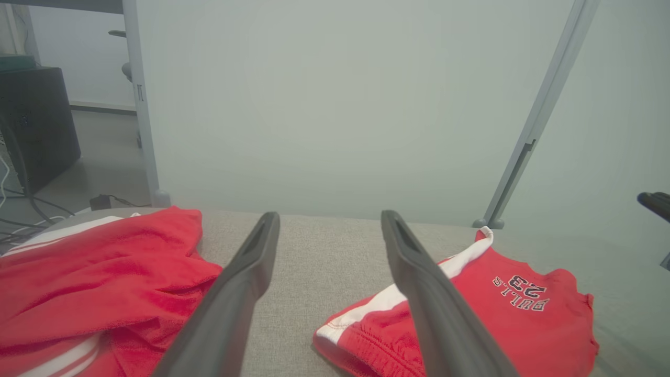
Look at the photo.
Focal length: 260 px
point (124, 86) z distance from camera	2.250 meters
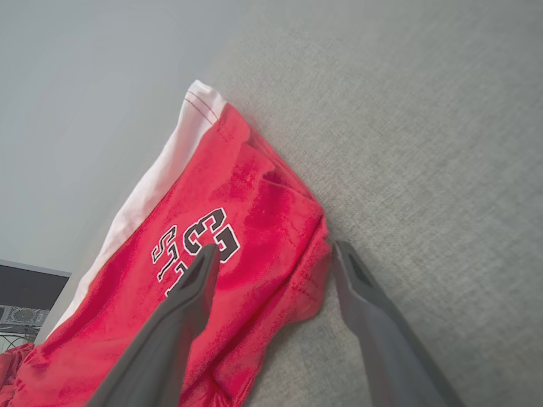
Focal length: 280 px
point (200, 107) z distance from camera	0.175 meters
